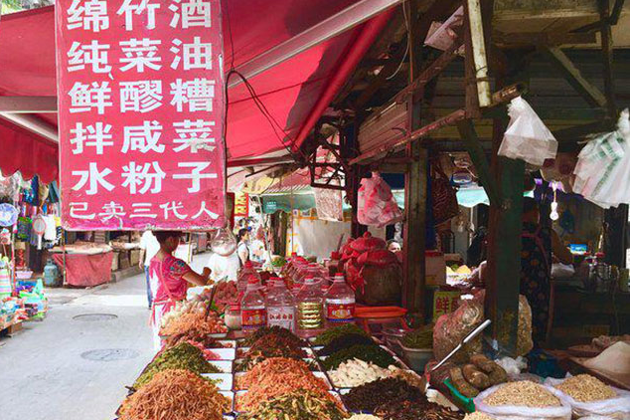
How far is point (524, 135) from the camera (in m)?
2.12
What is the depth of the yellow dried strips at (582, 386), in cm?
255.3
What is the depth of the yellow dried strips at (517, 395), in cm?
237.9
